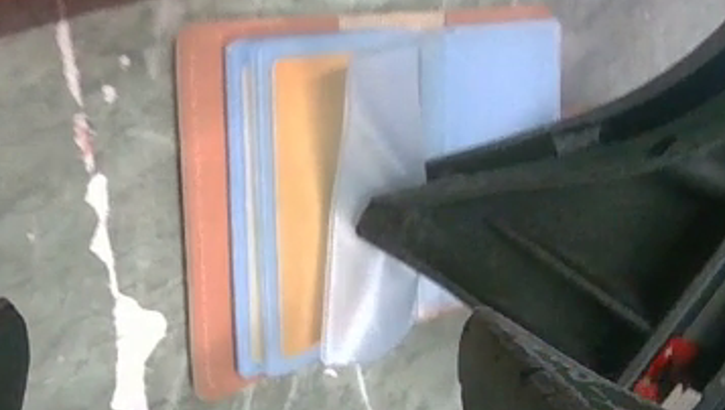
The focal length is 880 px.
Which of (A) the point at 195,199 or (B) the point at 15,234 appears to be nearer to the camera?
(B) the point at 15,234

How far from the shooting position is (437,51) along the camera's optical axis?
0.296 metres

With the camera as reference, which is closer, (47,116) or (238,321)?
(47,116)

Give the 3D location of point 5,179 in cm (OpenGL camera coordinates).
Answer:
(-8.3, 0.6, -19.7)

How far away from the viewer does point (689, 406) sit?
0.707ft

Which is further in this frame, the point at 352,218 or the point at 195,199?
the point at 352,218

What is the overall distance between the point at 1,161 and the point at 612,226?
14.8 cm

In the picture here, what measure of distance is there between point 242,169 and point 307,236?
0.033m

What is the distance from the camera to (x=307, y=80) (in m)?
0.257

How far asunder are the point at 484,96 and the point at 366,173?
65 mm

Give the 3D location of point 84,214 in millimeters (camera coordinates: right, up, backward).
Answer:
(-69, -2, -213)

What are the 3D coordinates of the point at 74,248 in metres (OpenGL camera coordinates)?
(-0.072, -0.011, -0.212)

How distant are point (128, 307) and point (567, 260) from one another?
0.114 meters

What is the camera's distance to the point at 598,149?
22.4 centimetres

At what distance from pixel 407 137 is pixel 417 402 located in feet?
0.325

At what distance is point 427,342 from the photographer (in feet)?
1.047

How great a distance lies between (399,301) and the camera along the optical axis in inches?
11.56

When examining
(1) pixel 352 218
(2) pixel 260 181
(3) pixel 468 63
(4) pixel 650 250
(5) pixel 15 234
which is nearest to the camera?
(5) pixel 15 234

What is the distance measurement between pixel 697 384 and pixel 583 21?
0.182 m

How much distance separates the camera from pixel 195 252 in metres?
0.238

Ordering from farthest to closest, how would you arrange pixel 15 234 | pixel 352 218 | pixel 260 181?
pixel 352 218
pixel 260 181
pixel 15 234

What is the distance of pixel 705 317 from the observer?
213mm

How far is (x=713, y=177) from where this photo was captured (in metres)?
0.206
